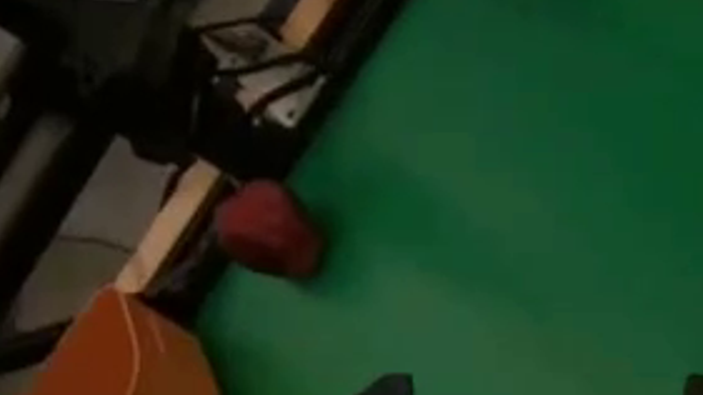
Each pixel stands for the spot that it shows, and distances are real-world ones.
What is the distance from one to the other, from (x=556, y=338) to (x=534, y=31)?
0.219m

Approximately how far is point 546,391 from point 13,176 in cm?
84.6

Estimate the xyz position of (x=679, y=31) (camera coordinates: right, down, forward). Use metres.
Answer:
(0.175, -0.089, 0.420)

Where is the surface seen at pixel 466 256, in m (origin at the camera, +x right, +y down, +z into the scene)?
(0.068, 0.034, 0.469)

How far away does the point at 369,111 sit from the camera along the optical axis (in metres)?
0.632

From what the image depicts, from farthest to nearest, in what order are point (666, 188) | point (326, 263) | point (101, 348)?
point (101, 348) > point (326, 263) > point (666, 188)

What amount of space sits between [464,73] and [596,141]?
14.7 cm

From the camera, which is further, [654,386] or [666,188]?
[666,188]

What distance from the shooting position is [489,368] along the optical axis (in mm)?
415

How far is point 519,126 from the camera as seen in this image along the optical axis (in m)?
0.486

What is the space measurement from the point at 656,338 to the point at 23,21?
45.1 cm

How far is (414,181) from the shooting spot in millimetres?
543

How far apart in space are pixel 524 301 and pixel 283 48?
38.1 cm

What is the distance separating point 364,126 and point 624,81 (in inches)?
9.20

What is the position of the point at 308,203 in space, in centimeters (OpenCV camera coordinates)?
(-3.0, 0.6, 63.6)

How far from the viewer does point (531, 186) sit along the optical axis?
0.455 metres

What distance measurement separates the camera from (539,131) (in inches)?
18.54

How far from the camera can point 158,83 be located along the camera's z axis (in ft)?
1.924

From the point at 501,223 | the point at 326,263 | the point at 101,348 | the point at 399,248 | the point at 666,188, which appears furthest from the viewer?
the point at 101,348

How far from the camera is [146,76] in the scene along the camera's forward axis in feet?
1.901

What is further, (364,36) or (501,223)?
(364,36)

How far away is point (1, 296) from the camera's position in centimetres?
101.5

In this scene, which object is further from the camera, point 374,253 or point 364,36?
point 364,36
